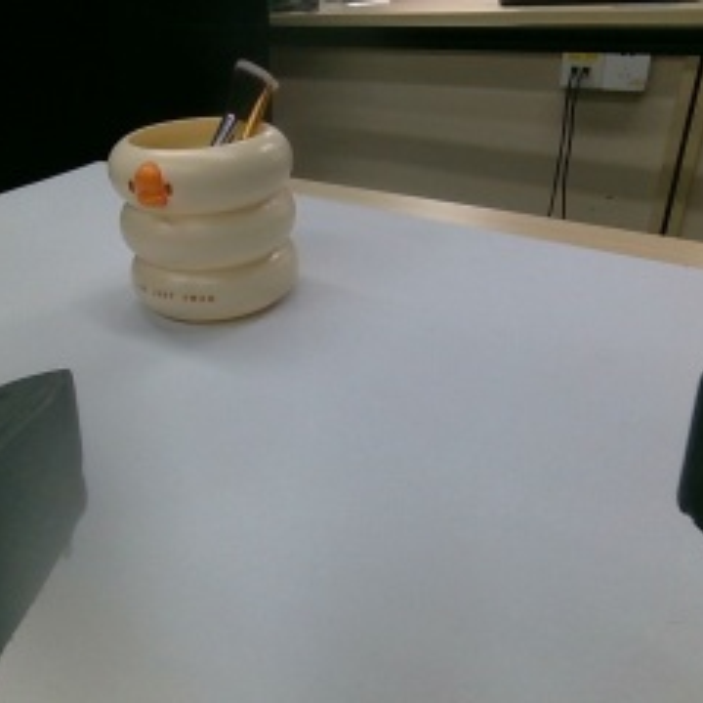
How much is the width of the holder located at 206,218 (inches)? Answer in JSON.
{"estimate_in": 3.8}
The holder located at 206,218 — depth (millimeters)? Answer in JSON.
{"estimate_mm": 336}
